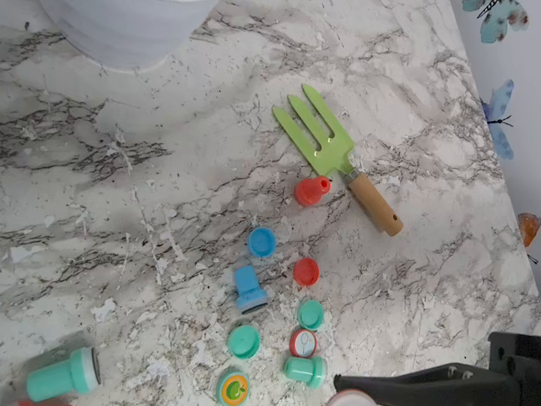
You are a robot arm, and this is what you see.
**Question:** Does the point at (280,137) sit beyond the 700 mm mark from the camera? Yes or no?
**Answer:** No.

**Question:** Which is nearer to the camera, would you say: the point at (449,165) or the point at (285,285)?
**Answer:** The point at (285,285).

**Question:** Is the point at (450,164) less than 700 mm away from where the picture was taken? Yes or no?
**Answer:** Yes.

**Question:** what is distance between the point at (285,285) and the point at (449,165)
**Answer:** Roughly 338 mm.

